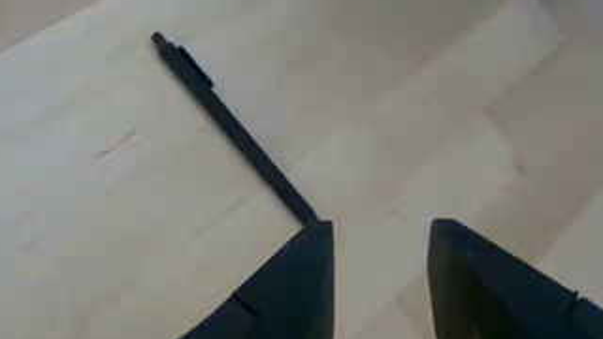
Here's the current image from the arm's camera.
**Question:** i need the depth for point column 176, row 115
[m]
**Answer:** About 0.342 m

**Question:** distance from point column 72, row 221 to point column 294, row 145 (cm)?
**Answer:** About 12.7 cm

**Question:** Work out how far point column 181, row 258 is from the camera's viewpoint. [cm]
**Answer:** About 32.5 cm

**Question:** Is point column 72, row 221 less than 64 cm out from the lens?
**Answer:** Yes

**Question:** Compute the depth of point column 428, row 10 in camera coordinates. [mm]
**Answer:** About 408 mm

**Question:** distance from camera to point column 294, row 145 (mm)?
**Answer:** About 358 mm

